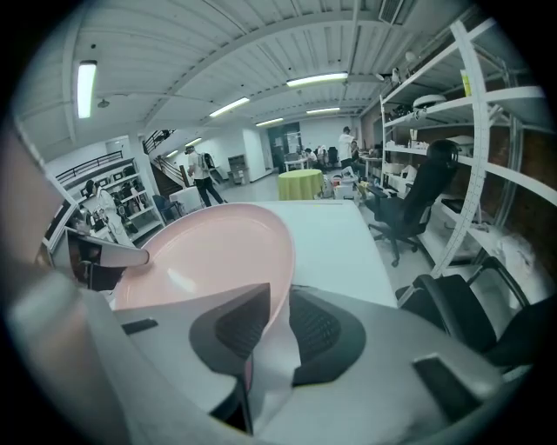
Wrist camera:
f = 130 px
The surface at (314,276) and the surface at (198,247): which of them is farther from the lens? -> The surface at (314,276)
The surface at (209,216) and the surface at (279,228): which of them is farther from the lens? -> The surface at (209,216)
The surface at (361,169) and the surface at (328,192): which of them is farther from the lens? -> The surface at (361,169)
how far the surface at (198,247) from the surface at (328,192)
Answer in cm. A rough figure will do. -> 289 cm
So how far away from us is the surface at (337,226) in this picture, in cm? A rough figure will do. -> 36 cm
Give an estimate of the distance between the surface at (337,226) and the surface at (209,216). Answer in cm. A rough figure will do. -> 33 cm
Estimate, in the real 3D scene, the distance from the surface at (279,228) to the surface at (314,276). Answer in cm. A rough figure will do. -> 14 cm
